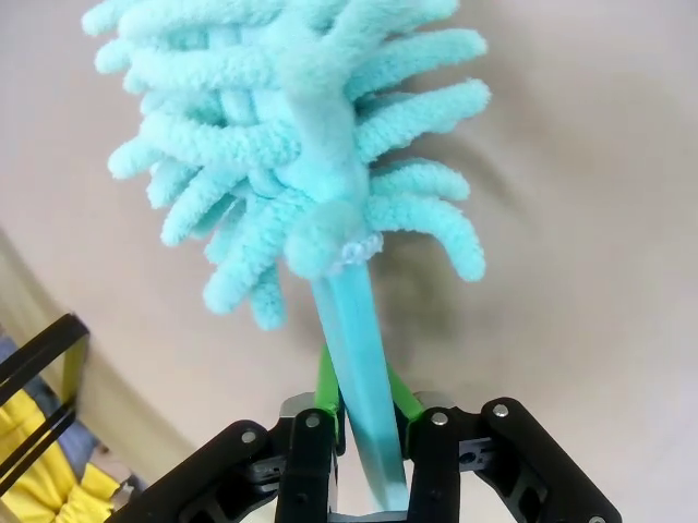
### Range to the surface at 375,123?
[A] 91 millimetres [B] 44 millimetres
A

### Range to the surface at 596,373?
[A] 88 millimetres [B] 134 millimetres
B

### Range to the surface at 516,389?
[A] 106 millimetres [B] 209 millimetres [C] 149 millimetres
C

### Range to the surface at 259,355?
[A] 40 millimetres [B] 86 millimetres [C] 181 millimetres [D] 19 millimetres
C

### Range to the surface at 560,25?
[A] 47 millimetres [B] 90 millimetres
B

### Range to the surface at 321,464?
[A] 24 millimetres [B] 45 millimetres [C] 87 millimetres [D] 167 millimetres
C

